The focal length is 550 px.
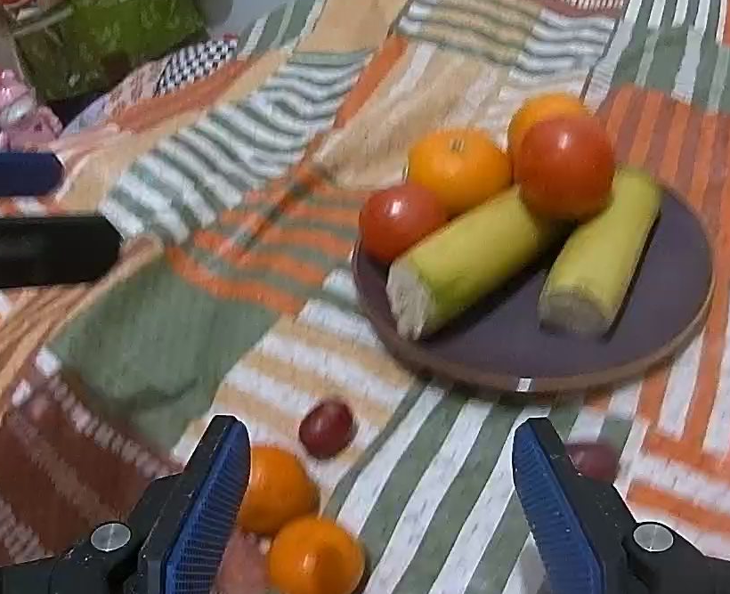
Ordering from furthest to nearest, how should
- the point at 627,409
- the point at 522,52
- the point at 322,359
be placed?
the point at 522,52 → the point at 322,359 → the point at 627,409

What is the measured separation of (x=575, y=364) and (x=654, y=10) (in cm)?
42.7

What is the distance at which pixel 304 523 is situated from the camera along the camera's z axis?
186 mm

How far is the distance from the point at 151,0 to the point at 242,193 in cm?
136.2

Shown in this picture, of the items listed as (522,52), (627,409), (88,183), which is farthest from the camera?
(522,52)

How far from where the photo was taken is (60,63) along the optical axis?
1.336 m

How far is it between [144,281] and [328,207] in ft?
0.420

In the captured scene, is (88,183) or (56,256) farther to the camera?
(88,183)

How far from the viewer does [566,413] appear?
220 mm

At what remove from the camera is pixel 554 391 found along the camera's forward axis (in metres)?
0.231

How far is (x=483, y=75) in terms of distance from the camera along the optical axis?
1.456 ft

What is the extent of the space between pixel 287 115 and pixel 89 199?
0.192 metres

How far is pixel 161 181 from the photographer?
402 millimetres

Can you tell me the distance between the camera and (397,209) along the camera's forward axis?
0.277 meters

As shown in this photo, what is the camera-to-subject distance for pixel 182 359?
0.294m

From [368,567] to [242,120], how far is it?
0.395 m

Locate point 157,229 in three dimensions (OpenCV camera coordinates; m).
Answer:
(-0.138, -0.045, 0.346)

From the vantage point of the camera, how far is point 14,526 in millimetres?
211

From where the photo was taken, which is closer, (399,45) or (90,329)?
(90,329)

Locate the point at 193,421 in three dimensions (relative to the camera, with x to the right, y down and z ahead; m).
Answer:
(-0.085, 0.061, 0.257)

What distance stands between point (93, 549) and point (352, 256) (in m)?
0.245

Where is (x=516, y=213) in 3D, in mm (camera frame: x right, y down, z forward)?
(76, -42, 265)

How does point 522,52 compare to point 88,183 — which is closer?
point 88,183
